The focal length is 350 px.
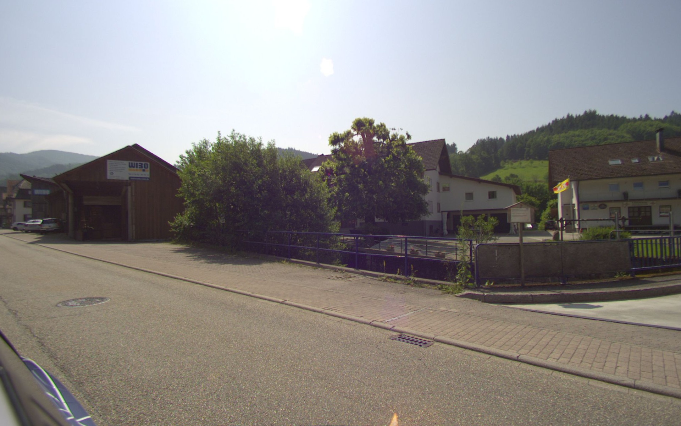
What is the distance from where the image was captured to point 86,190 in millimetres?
32739

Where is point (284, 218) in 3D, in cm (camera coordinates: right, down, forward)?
(-230, 27, 1598)

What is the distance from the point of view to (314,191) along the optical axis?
1818 cm

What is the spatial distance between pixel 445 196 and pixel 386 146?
1889cm

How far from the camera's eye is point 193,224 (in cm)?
2453

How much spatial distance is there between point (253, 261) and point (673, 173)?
47172 mm

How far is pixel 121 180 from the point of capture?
28948 mm

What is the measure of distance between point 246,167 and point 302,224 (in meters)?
3.60

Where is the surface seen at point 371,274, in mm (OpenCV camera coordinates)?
(2550, 4228, 24565)

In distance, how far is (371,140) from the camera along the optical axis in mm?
32970

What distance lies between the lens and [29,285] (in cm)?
815

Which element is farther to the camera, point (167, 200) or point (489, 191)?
point (489, 191)

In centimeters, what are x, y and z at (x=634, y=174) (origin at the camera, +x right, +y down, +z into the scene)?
(3403, -414, 4028)

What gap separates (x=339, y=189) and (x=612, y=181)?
1322 inches

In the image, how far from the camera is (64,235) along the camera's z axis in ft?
115

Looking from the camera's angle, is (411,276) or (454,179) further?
(454,179)

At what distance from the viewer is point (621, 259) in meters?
8.24

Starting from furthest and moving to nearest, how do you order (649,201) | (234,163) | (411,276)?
(649,201) → (411,276) → (234,163)

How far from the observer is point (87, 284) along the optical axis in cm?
832

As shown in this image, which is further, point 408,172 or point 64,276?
point 408,172

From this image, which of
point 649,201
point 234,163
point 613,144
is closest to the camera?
point 234,163

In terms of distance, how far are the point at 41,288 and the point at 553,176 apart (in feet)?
166

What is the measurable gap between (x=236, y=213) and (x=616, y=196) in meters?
45.0
